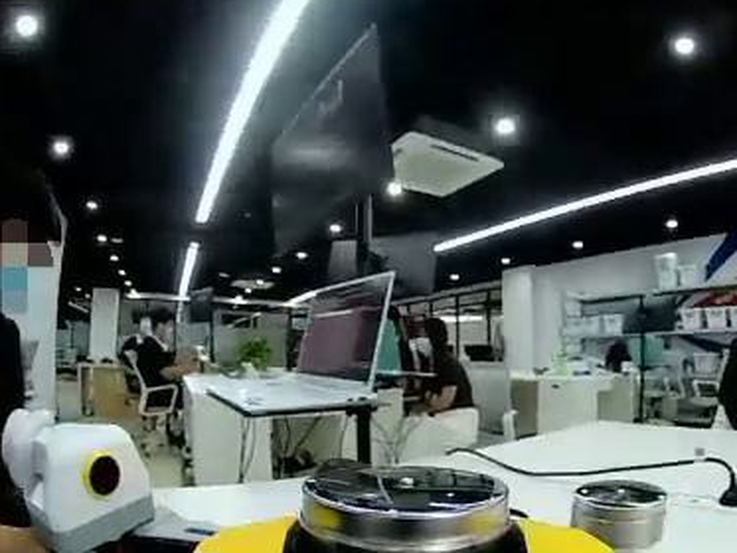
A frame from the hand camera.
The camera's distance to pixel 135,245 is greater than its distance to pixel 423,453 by 13 ft.
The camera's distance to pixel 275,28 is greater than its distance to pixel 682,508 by 5 ft.
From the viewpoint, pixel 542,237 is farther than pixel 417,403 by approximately 10 ft.
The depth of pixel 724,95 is 7 ft.
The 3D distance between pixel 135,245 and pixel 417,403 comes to 18 ft.
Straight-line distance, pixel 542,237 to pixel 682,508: 18 ft.
